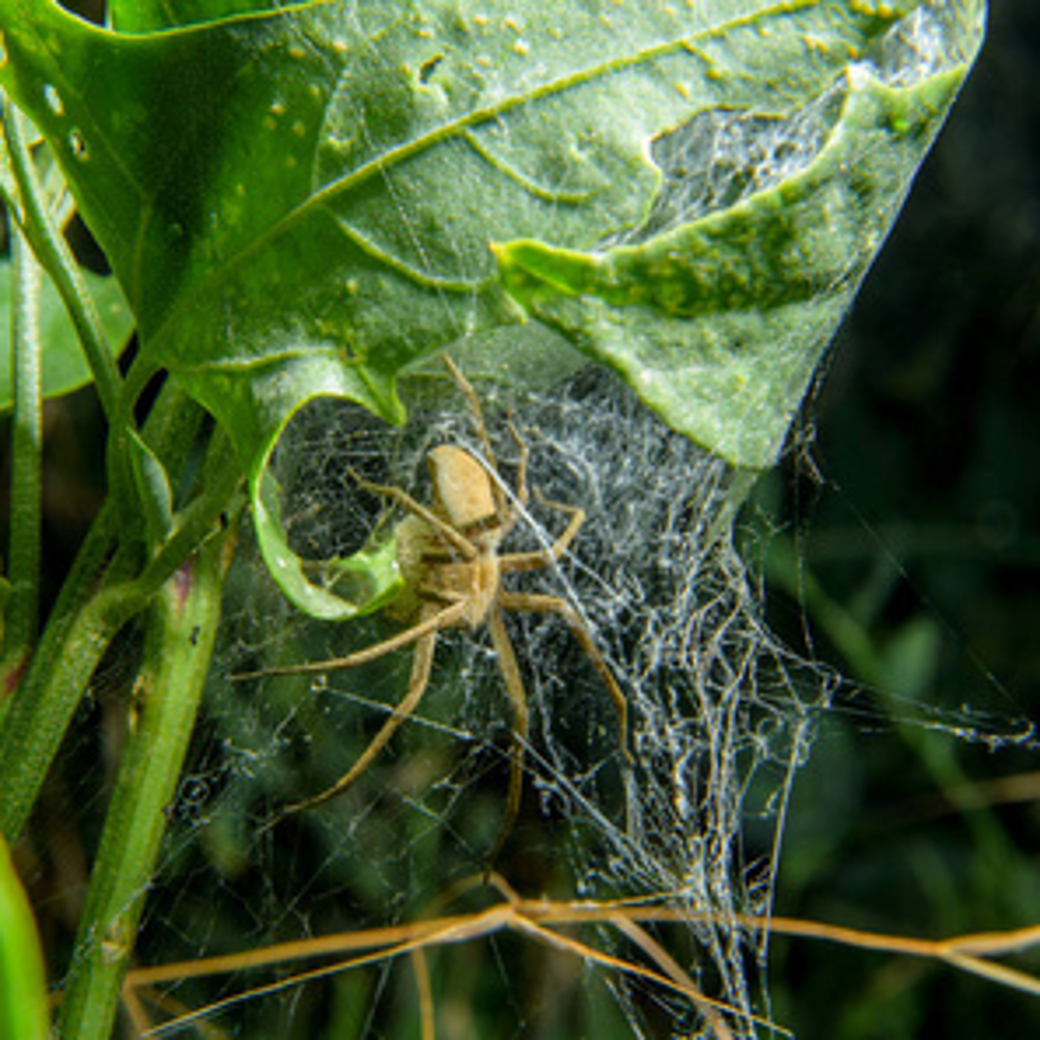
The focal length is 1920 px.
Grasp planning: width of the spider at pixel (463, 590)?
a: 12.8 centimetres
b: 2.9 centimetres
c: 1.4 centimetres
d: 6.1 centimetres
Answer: b
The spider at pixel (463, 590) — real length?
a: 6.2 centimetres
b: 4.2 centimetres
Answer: b
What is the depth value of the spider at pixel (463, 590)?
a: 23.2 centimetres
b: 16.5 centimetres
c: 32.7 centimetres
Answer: b
